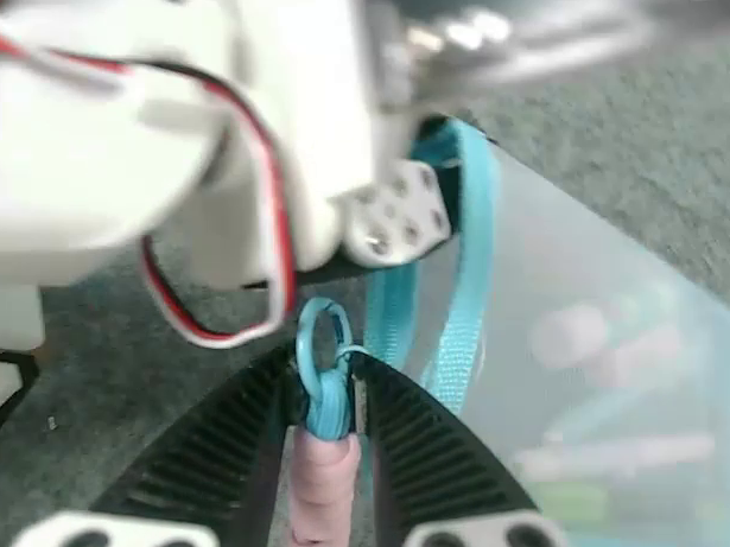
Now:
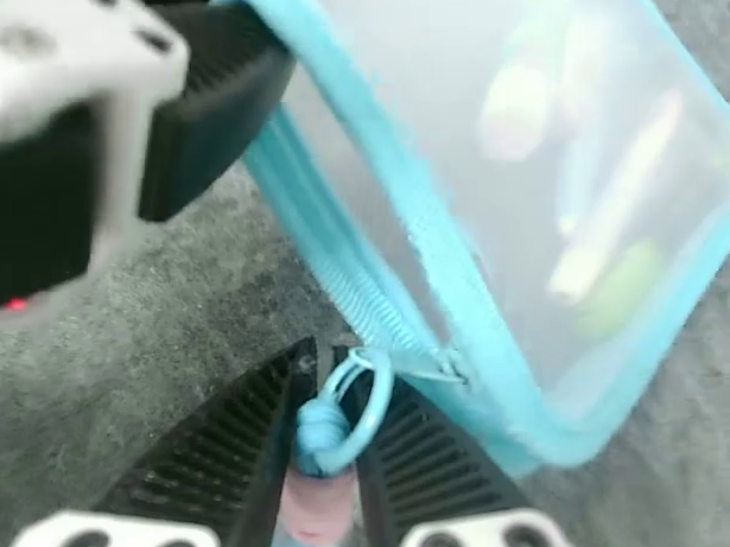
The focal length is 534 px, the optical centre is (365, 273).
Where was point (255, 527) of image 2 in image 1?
on the gripper
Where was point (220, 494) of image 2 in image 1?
on the gripper
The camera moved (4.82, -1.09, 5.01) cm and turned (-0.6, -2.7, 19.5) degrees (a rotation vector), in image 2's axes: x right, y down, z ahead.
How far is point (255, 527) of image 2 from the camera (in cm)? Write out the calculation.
Match in image 1: it moves with the camera, so can't triangulate
Depth by eye ≈ 8.4 cm
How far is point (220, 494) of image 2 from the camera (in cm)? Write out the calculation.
Match in image 1: it moves with the camera, so can't triangulate
Depth by eye ≈ 8.3 cm
